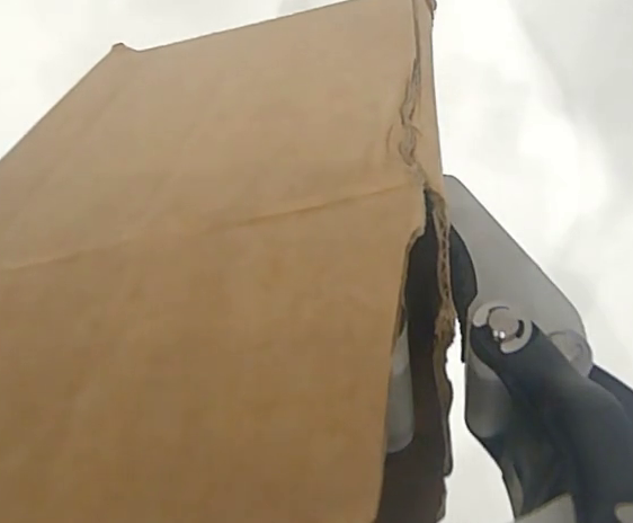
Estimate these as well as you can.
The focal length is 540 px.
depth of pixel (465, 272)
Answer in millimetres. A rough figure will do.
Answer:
102 millimeters.
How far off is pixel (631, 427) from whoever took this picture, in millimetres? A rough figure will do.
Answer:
70 millimeters.
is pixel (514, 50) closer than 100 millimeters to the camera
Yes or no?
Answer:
No.
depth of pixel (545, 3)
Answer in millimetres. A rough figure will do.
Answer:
246 millimeters.
